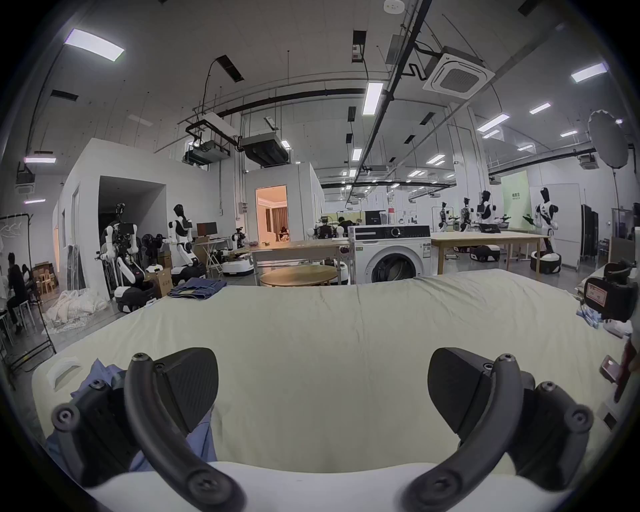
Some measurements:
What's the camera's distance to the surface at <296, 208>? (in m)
Estimated at 6.159m.
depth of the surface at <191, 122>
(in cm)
I'd estimate 358.6cm.
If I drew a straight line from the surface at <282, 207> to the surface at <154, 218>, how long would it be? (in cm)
Around 440.1cm, point to point.
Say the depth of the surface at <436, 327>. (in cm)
The surface at <436, 327> sits about 44.2cm away.
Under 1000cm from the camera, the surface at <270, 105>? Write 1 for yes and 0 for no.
1
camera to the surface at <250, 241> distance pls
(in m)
Roughly 6.340m.
